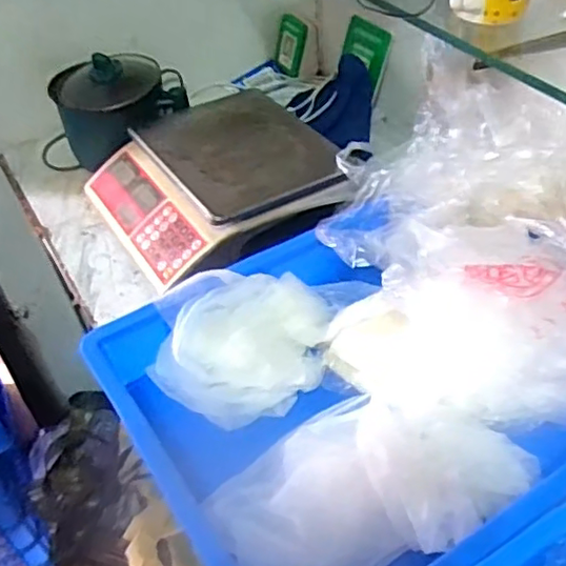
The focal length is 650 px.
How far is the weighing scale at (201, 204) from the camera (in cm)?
90.1
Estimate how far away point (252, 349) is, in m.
0.670
